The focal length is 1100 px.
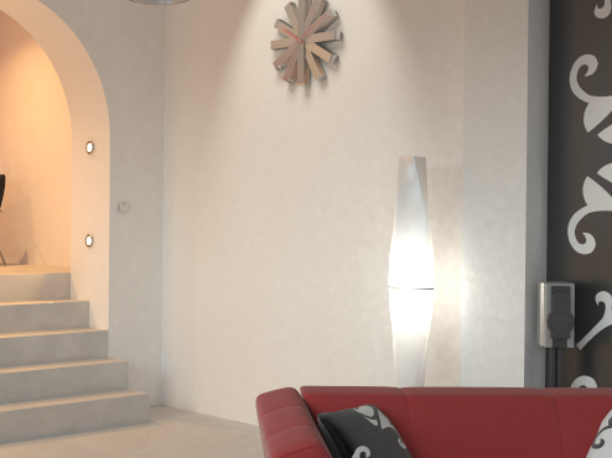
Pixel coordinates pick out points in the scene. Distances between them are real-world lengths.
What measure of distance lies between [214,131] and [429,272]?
243 centimetres

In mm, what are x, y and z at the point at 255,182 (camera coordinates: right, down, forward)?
(-349, -321, 7587)

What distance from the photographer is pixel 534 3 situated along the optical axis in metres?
5.90

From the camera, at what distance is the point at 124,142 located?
26.4ft

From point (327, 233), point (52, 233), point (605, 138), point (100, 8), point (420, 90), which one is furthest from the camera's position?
point (52, 233)

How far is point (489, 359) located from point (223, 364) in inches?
94.7

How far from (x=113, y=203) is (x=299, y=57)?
182 cm

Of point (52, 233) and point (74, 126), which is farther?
point (52, 233)

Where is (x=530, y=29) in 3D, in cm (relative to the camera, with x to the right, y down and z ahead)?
(117, -105, 588)

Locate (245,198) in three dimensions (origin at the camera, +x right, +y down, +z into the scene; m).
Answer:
(-0.42, -0.21, 7.66)

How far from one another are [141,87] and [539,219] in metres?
3.44

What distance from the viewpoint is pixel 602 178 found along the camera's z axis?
19.0 ft

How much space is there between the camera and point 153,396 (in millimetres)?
8261

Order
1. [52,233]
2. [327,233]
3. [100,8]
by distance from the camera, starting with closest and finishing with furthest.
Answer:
1. [327,233]
2. [100,8]
3. [52,233]

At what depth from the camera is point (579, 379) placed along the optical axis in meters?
5.88

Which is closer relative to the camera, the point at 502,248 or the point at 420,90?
the point at 502,248

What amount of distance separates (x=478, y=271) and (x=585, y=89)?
1.11 metres

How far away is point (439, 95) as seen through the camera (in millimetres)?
6506

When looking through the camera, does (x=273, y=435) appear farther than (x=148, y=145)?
No

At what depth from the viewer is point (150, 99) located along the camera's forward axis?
8204 mm

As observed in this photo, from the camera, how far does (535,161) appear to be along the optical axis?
19.4 ft

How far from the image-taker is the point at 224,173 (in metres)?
7.81

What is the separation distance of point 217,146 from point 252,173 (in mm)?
422
